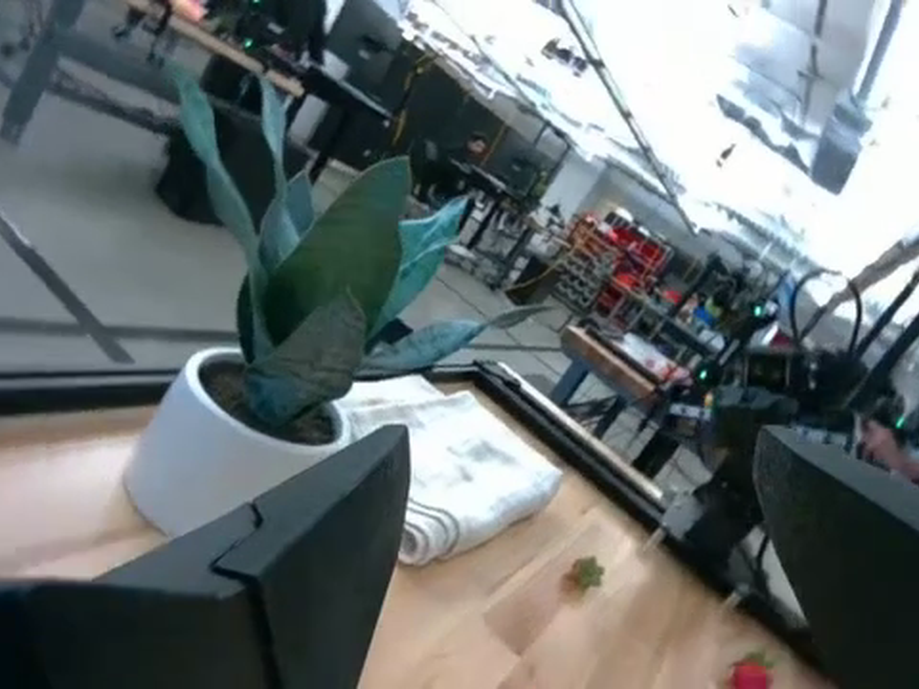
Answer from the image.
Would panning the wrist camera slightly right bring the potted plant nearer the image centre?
no
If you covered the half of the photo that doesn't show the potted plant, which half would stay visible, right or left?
left
